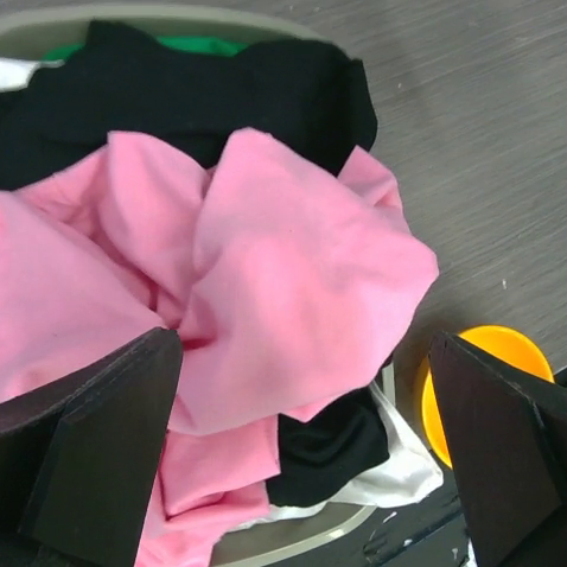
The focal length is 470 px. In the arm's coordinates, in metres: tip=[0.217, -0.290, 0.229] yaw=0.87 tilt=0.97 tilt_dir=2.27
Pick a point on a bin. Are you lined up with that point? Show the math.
Bin: at (26, 33)
Where the gripper would land if it went straight down: (277, 336)
Gap right in the image ~ -0.134 m
Gap up in the image ~ 0.177 m
Image right, in the arm's axes = (cos(yaw), sin(yaw)) = (cos(0.87), sin(0.87)) = (0.645, 0.764)
Image up, in the arm's axes = (-sin(yaw), cos(yaw)) = (-0.764, 0.645)
Move = gap right * image right + gap up * image up = -0.134 * (0.645, 0.764) + 0.177 * (-0.764, 0.645) = (-0.222, 0.012) m
Goal = tip + move = (0.217, -0.290) + (-0.222, 0.012) = (-0.005, -0.278) m
Distance to move = sqrt((-0.222)**2 + 0.012**2) = 0.222 m
Lined up (within 0.02 m)? 0.222 >= 0.02, so no
